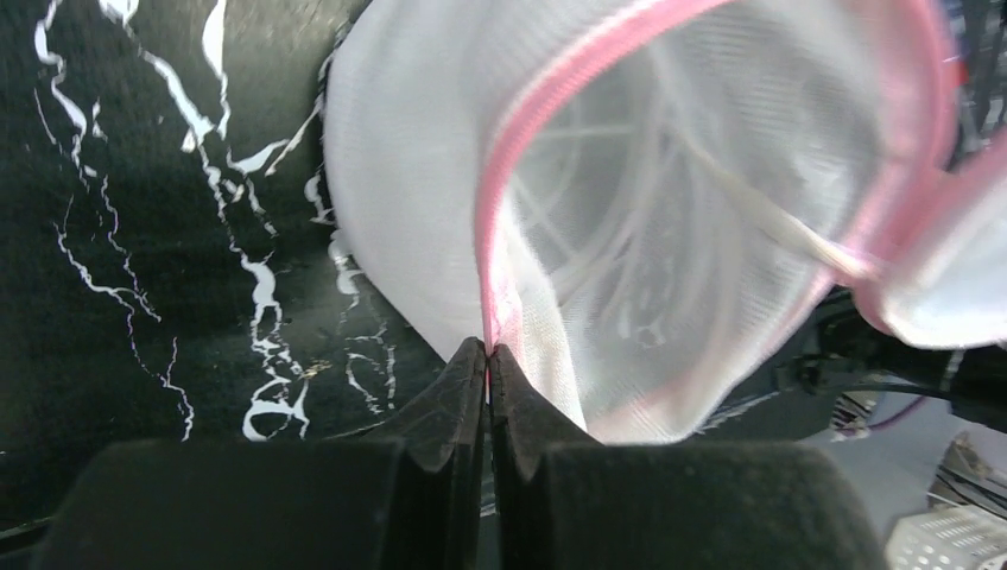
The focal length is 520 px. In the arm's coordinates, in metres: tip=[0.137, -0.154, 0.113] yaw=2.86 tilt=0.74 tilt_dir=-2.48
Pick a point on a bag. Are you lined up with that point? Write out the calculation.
Bag: pixel (624, 169)
Spot straight below the gripper: (395, 281)
Gap right in the image: about 0.093 m
Gap up in the image: about 0.047 m
Image right, in the arm's axes = (cos(yaw), sin(yaw)) = (cos(2.86), sin(2.86)) = (-0.961, 0.278)
Image up, in the arm's axes = (-sin(yaw), cos(yaw)) = (-0.278, -0.961)
Move = gap right * image right + gap up * image up = 0.093 * (-0.961, 0.278) + 0.047 * (-0.278, -0.961) = (-0.102, -0.019) m
New position = tip + move = (0.137, -0.154) + (-0.102, -0.019) = (0.035, -0.173) m
Length of the move = sqrt((-0.102)^2 + (-0.019)^2) = 0.104 m
Lined up (within 0.02 m)? 0.104 >= 0.02, so no
